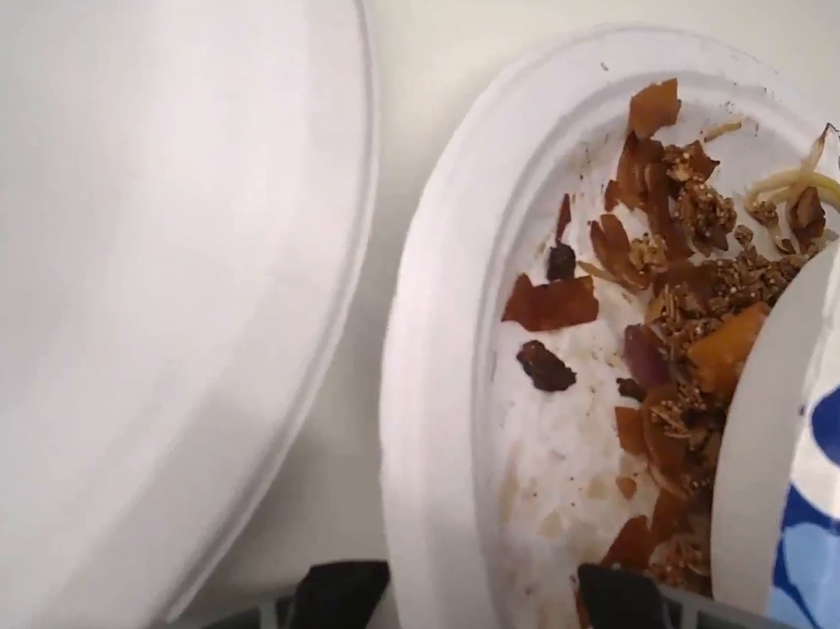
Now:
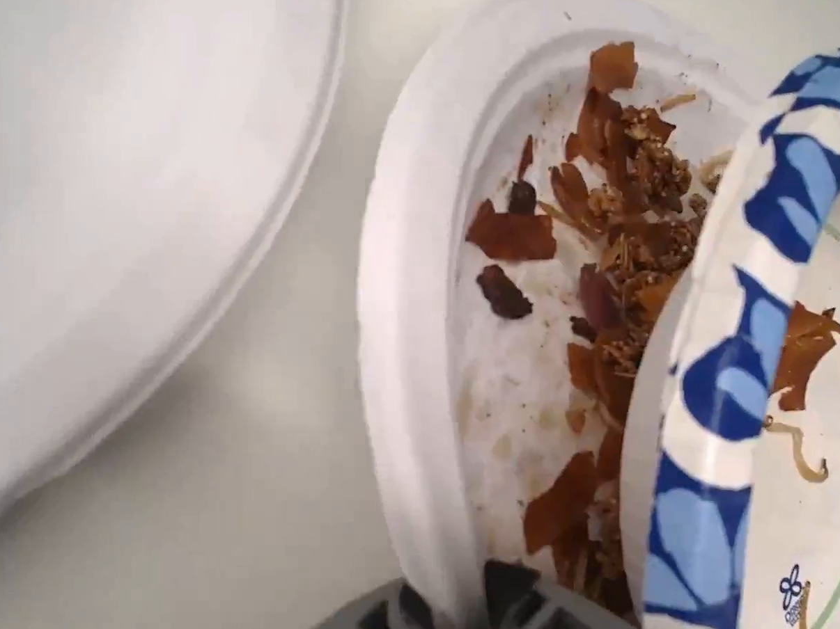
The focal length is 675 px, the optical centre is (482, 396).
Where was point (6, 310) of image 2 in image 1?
[22, 473]
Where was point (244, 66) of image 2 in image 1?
[262, 167]
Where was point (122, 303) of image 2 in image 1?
[147, 456]
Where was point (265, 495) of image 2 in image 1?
out of view
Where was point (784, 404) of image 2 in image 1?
hidden
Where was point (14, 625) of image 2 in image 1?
out of view
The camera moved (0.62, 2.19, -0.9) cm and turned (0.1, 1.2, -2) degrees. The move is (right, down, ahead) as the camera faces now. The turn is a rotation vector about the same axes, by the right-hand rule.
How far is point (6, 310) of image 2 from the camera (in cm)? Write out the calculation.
Match in image 1: (22, 473)
Lens distortion: too large to triangulate
Estimated depth ~ 9.7 cm
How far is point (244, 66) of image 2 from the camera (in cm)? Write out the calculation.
Match in image 1: (262, 167)
Lens distortion: too large to triangulate
Estimated depth ~ 12.5 cm
